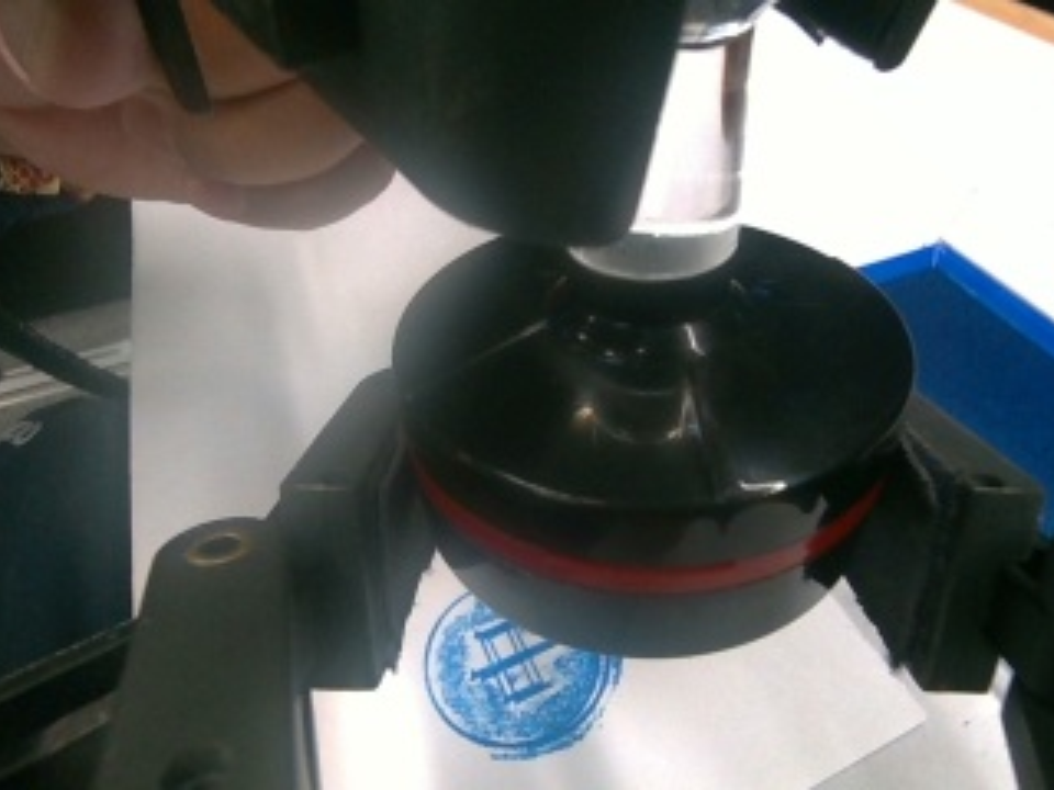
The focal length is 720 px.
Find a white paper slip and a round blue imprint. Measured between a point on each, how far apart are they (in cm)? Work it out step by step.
White paper slip: at (792, 706), depth ~ 15.2 cm
Round blue imprint: at (508, 669), depth ~ 15.9 cm
Gap across the image ~ 6.1 cm
Depth gap = 15.9 - 15.2 = 0.7 cm
Straight-line distance = sqrt(gap across the image**2 + depth gap**2) = sqrt(6.1**2 + 0.7**2) = 6.1 cm
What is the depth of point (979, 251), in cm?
27.1
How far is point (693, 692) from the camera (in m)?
0.155
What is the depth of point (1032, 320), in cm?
21.5
